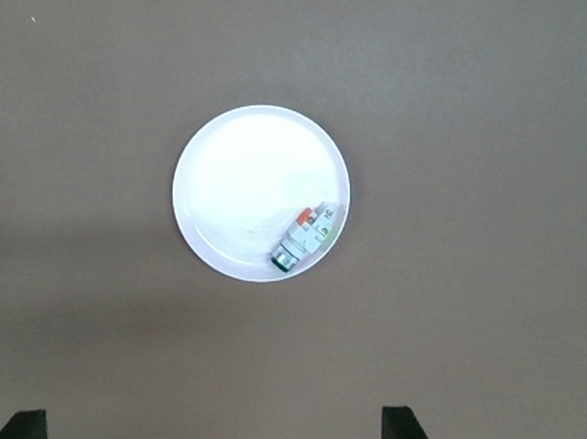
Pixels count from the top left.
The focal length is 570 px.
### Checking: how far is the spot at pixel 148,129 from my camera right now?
roughly 23.1 in

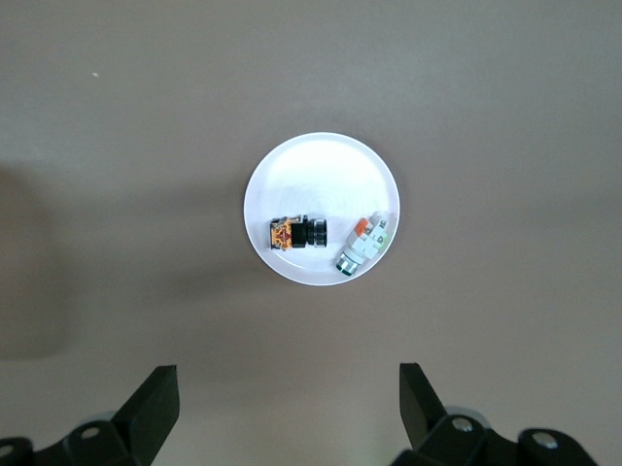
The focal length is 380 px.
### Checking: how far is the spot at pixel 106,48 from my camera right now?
roughly 16.2 in

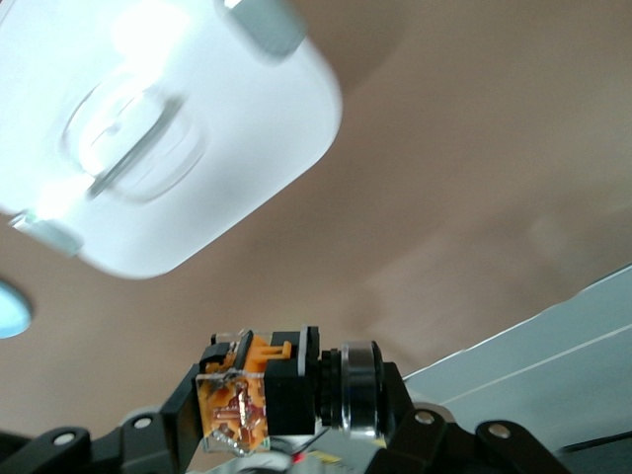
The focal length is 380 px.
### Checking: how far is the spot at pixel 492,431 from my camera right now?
roughly 4.1 in

